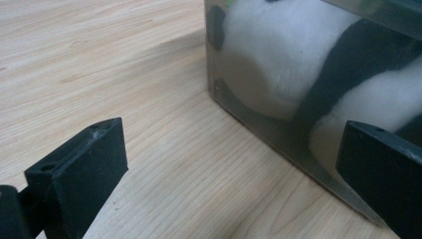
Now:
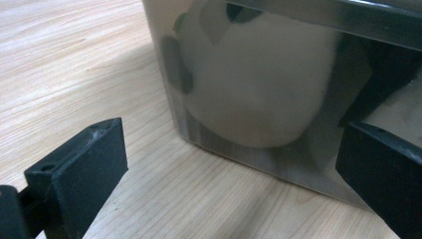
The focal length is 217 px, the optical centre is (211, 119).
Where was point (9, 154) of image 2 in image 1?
[118, 99]
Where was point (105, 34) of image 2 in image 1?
[168, 16]
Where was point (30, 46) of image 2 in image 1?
[110, 23]
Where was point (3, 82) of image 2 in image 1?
[98, 49]
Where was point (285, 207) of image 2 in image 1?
hidden
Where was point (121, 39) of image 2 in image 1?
[183, 21]
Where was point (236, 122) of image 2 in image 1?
hidden
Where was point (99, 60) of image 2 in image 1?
[168, 36]
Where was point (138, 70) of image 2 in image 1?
[202, 45]
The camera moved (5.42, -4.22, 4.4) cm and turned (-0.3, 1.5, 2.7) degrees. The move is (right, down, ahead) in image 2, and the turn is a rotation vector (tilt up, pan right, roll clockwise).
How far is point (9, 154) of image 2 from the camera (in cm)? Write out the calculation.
In image 1: (118, 99)
Lens distortion: small
Corrected for the turn = (118, 99) rotated by (0.3, -1.5, -2.7) degrees = (110, 102)
Parallax in x = 110 - 9 = 101 px
Pixels from centre = 110 - 211 = -101 px
Depth = (focal length * move right - pixels from centre * move ahead) / parallax = (217 * 5.42 - (-101) * 4.4) / 101 = (1176.14 - (-444.4)) / 101 = 1620.54 / 101 = 16.0 cm
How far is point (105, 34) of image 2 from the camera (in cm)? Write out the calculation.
In image 1: (168, 16)
Lens distortion: small
Corrected for the turn = (168, 16) rotated by (0.3, -1.5, -2.7) degrees = (157, 16)
Parallax in x = 157 - 105 = 52 px
Pixels from centre = 157 - 211 = -54 px
Depth = (focal length * move right - pixels from centre * move ahead) / parallax = (217 * 5.42 - (-54) * 4.4) / 52 = (1176.14 - (-237.6)) / 52 = 1413.74 / 52 = 27.2 cm
